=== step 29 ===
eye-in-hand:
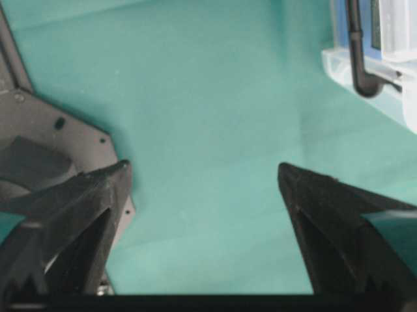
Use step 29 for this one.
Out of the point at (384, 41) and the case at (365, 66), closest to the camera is the point at (384, 41).
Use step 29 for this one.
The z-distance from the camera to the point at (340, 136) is 43.7 centimeters.
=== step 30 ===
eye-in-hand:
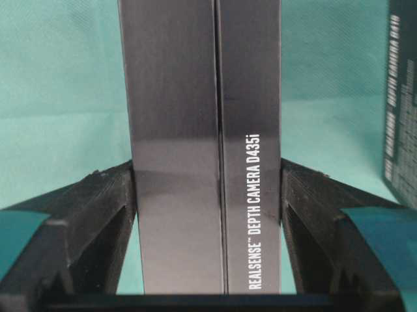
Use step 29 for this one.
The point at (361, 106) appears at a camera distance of 42.6 centimeters.
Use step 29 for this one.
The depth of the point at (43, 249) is 9.5 centimeters.
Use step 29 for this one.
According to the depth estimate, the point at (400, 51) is 23.6 centimeters from the camera.
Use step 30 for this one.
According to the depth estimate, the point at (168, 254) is 15.1 centimeters from the camera.
